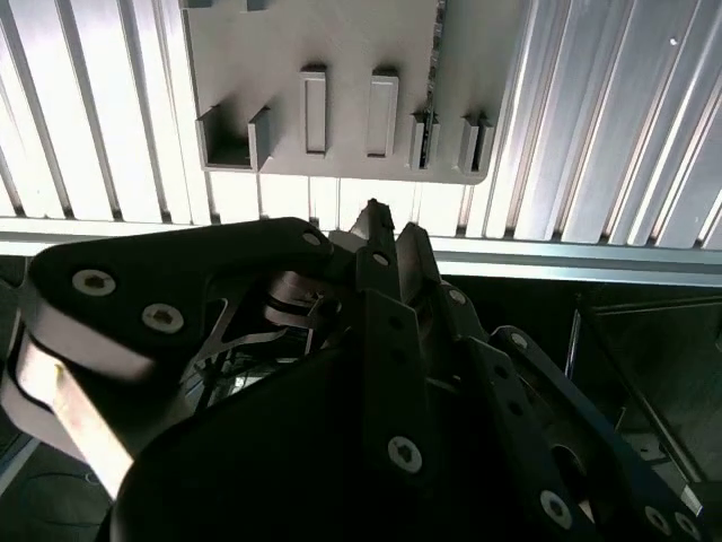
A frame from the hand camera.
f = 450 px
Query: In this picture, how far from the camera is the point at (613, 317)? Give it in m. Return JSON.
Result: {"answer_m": 1.263}
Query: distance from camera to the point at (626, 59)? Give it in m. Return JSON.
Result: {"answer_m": 0.294}
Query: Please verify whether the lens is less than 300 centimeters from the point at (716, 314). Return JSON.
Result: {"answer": true}
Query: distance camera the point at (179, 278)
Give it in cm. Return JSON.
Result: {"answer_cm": 8.3}
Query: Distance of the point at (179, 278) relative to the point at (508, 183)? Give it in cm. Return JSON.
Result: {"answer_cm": 30.5}
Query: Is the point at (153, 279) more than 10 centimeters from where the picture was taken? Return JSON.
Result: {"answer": false}
